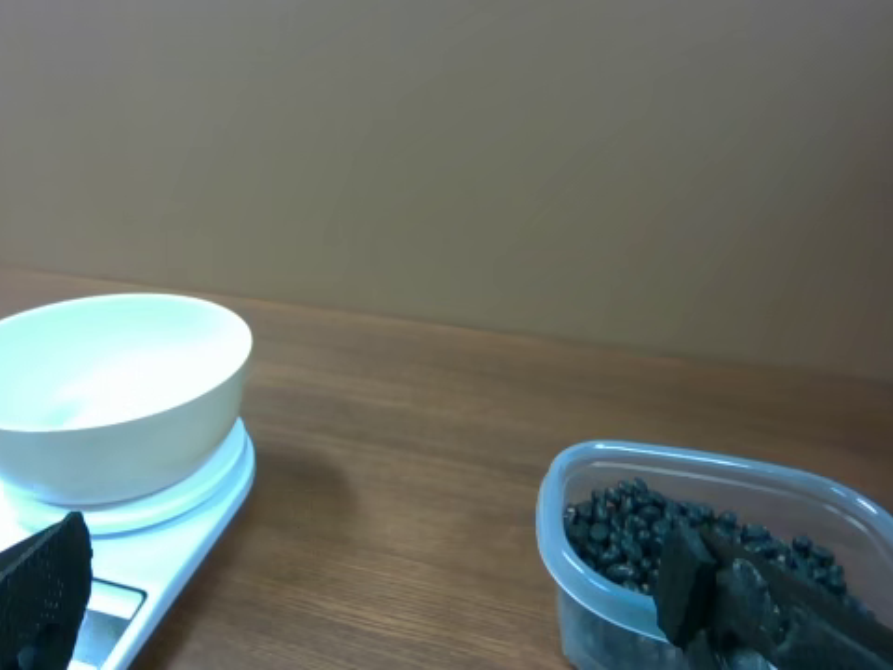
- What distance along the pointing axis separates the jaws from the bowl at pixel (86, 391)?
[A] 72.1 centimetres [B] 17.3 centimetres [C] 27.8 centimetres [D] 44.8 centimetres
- C
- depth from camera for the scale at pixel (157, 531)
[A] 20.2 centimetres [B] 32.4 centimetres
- B
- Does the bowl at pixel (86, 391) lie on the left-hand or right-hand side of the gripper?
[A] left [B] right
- A
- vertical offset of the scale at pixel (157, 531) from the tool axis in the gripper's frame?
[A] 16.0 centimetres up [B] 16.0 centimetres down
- B
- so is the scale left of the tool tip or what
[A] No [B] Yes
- B
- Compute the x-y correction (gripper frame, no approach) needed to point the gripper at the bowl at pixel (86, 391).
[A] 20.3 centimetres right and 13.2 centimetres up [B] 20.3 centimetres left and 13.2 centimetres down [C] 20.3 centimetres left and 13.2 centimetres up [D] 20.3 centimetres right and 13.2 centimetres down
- B
